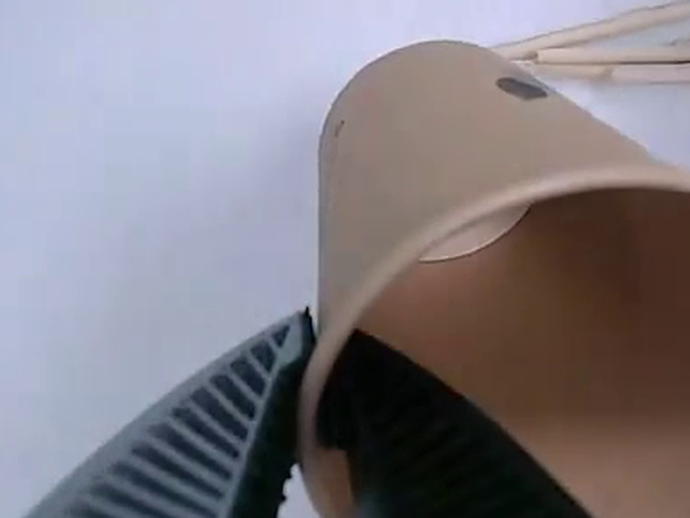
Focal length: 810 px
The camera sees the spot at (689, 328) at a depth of 15.1 cm.
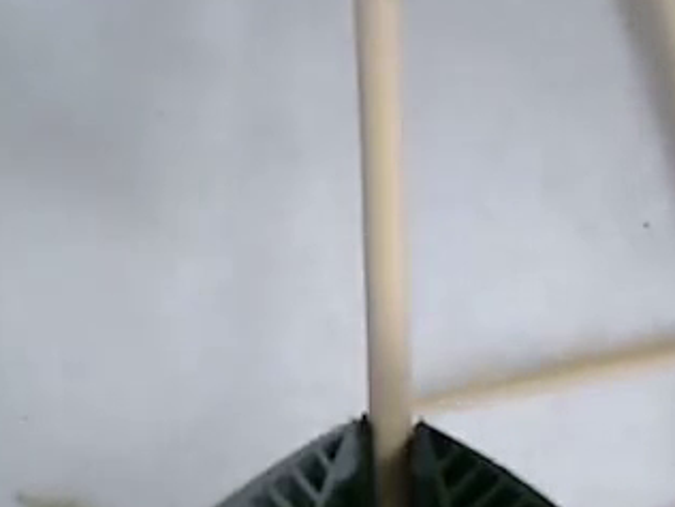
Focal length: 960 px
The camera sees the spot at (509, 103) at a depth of 16.0 cm.
